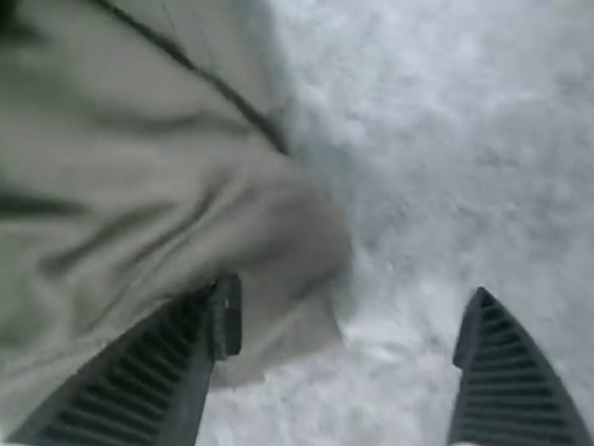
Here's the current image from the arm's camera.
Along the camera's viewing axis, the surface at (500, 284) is 17.6 centimetres out.
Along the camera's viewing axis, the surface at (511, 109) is 16.5 centimetres out.
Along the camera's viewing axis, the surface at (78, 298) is 14.6 centimetres out.
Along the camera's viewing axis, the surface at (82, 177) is 14.2 centimetres out.
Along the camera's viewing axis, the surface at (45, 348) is 14.6 centimetres out.
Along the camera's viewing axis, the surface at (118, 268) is 14.7 centimetres out.
